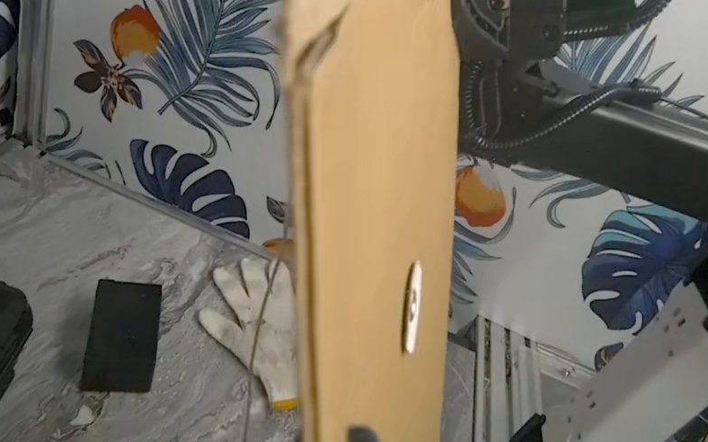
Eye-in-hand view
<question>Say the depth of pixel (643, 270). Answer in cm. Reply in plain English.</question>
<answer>Roughly 80.4 cm.</answer>
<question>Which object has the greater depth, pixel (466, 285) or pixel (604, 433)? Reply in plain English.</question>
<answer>My answer is pixel (466, 285).</answer>
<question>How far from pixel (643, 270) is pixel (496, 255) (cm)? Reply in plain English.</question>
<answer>18.4 cm or so.</answer>
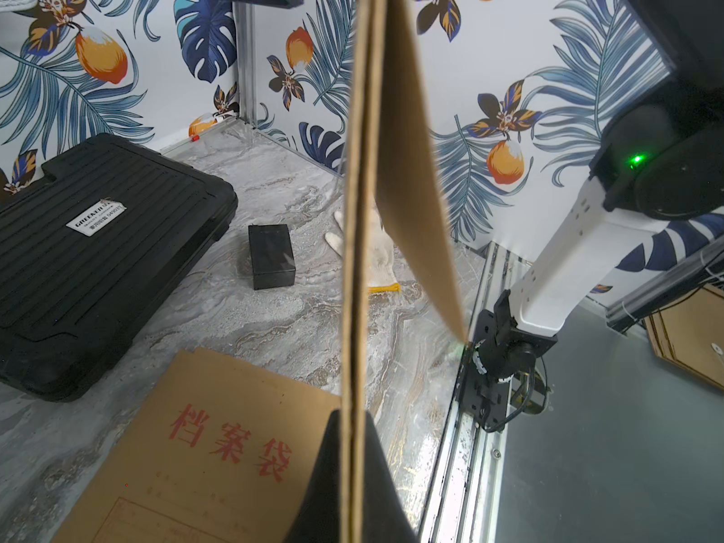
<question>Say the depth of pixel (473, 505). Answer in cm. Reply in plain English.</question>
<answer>Roughly 41.6 cm.</answer>
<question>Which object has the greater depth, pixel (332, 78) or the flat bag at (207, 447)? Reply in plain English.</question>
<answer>My answer is pixel (332, 78).</answer>
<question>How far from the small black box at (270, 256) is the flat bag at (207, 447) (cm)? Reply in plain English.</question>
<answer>26.3 cm or so.</answer>
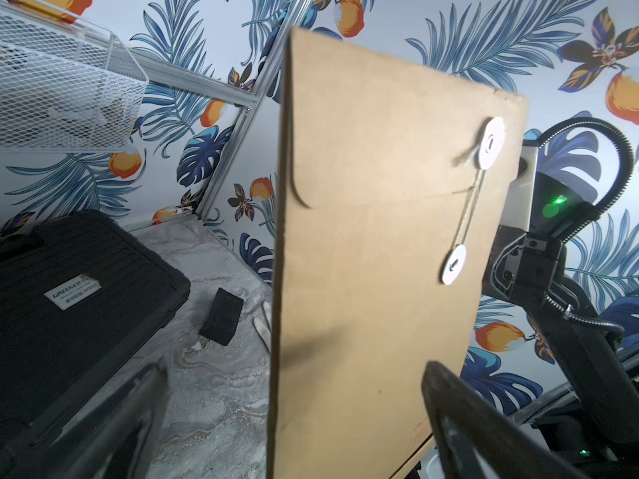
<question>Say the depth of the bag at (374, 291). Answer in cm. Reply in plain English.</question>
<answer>Roughly 12.7 cm.</answer>
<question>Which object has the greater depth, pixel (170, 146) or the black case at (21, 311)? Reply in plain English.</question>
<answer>My answer is pixel (170, 146).</answer>
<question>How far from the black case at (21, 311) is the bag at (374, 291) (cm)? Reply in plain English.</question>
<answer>49.5 cm or so.</answer>
